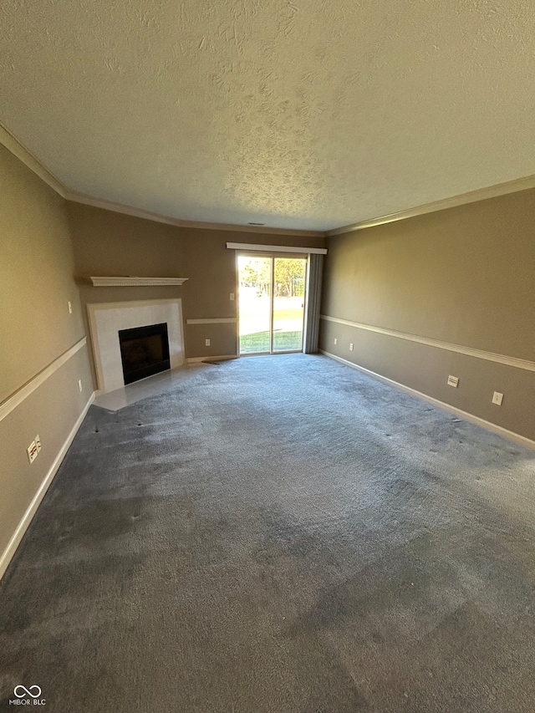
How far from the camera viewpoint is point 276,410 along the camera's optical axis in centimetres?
336

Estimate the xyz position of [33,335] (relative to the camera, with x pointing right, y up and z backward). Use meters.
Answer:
(-1.73, 0.15, -2.07)

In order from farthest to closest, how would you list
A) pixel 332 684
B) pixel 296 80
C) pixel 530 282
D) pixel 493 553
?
pixel 530 282, pixel 493 553, pixel 296 80, pixel 332 684

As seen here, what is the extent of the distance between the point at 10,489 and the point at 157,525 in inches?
33.9

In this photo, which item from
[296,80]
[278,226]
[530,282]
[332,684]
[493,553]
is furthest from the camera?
[278,226]

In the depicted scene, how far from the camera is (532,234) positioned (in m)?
2.56

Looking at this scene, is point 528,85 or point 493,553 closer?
point 528,85

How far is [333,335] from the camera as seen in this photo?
5609 millimetres

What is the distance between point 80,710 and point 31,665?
11.8 inches

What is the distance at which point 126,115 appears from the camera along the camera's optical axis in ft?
5.24

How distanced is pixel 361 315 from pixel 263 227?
235 centimetres

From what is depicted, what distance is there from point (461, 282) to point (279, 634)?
3549 millimetres

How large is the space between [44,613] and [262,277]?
5.11 meters

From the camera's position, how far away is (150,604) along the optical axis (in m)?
1.34

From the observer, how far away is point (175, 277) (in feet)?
15.4

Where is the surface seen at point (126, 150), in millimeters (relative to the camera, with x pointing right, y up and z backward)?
(-1027, 1506, -2039)

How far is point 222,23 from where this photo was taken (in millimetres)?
1015

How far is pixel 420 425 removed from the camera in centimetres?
308

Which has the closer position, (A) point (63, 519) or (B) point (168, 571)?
(B) point (168, 571)

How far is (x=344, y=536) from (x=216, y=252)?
4.62 metres

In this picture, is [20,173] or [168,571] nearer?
[168,571]

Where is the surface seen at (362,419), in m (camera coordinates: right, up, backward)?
(1.09, -0.72, -3.20)

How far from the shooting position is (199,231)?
4.81 m
